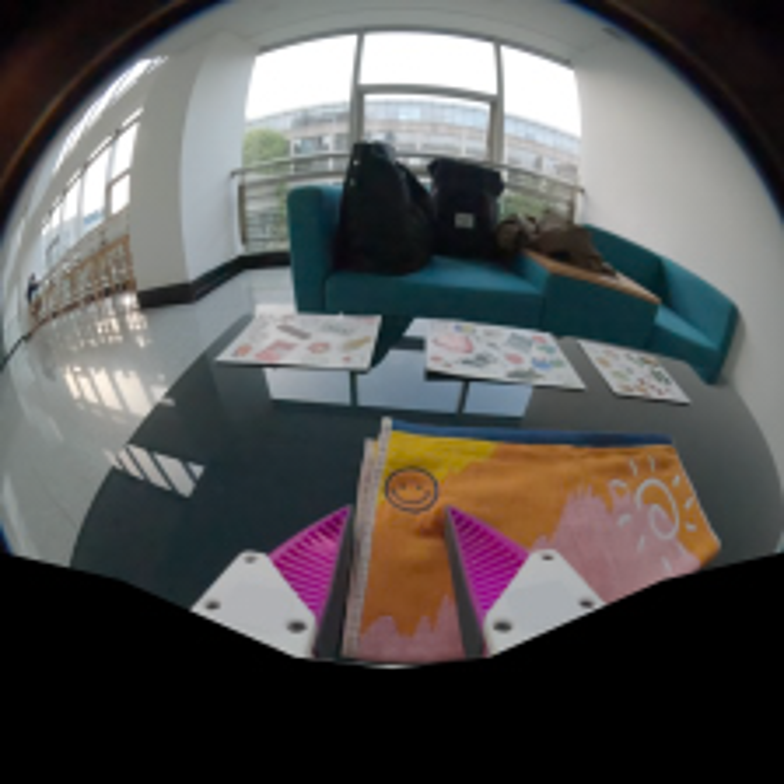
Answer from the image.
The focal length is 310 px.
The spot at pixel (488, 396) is 0 millimetres above the table.
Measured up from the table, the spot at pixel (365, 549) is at 15 millimetres.
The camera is 196 millimetres above the table.
